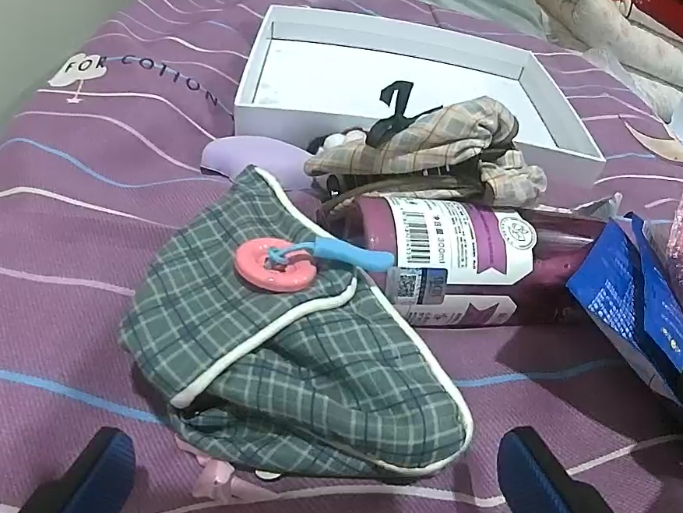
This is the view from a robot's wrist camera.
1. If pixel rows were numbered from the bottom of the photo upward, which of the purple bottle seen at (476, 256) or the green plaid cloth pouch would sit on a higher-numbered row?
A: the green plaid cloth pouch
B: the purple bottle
B: the purple bottle
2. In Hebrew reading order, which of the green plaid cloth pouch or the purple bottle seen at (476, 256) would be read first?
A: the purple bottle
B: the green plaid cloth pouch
A: the purple bottle
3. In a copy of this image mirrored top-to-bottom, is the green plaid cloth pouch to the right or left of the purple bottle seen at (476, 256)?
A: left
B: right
A: left
